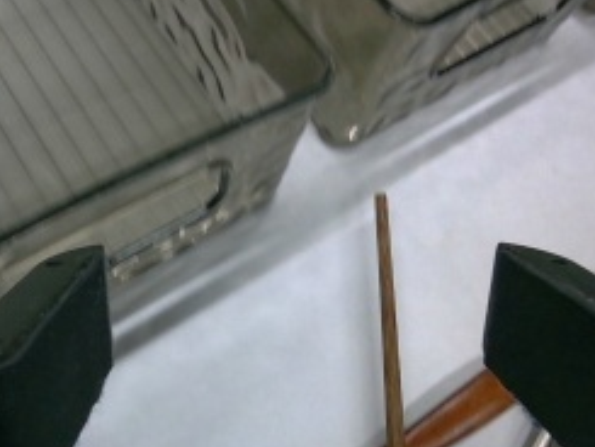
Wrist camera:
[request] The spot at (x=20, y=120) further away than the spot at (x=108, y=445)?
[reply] yes
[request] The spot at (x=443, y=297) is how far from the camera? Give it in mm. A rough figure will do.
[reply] Estimated at 215 millimetres.
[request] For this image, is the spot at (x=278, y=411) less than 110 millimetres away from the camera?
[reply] no
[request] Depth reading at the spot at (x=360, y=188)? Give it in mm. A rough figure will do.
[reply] It's 226 millimetres away.
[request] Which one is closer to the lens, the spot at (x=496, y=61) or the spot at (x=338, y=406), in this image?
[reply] Should be the spot at (x=338, y=406).
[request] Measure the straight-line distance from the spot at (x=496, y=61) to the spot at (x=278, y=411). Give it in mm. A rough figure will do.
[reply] The distance is about 192 millimetres.
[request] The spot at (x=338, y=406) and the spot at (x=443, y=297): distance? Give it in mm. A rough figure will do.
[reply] They're about 62 millimetres apart.
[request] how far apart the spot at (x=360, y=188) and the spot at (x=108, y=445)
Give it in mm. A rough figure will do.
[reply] 138 millimetres or so.
